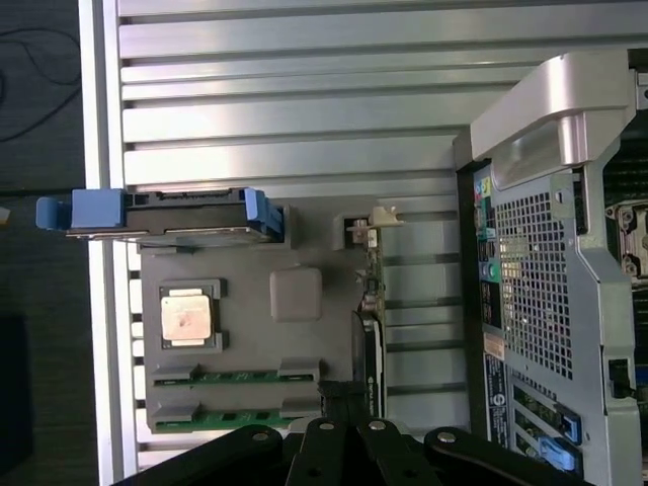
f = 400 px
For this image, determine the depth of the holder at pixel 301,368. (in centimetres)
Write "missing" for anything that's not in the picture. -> 34.3 cm.
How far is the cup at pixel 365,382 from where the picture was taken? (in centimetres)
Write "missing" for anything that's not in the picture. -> missing
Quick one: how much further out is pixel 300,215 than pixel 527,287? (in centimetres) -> 9.0 cm.
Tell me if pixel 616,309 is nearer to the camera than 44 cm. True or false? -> True.
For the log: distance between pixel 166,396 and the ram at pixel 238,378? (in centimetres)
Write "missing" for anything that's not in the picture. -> 7.3 cm.
